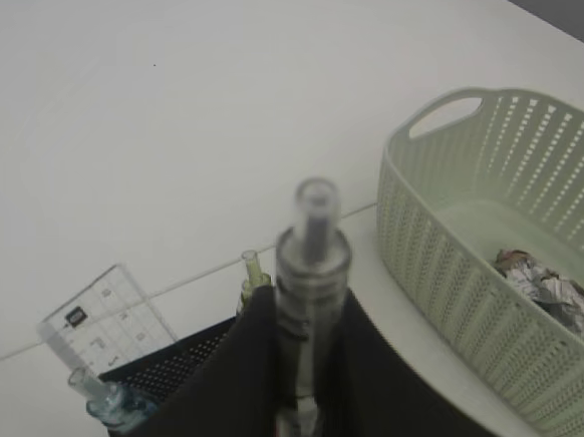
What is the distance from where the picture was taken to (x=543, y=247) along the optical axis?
35.6 centimetres

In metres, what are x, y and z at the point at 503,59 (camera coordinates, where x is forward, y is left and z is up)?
(0.547, -0.236, 0.178)

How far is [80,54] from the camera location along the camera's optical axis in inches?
19.49

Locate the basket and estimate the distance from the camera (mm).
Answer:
[454, 261], 249 mm

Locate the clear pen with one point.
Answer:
[311,301]

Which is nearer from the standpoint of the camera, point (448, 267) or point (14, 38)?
point (448, 267)

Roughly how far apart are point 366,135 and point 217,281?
199 mm

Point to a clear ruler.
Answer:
(108, 316)

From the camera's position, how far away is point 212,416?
0.070 m

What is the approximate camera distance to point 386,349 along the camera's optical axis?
0.090m

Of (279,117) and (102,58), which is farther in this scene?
(102,58)

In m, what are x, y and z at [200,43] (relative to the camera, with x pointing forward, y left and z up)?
(0.526, 0.099, 0.189)

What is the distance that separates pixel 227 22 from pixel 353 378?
0.550 meters

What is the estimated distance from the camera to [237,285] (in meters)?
0.324

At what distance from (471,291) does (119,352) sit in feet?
0.549

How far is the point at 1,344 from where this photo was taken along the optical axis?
288 millimetres

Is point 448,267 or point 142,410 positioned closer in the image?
point 142,410

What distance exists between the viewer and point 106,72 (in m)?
0.477

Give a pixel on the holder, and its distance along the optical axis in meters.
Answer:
(173, 366), 0.178 meters

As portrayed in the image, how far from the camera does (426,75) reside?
51.4cm

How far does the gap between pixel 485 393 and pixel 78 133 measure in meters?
0.359
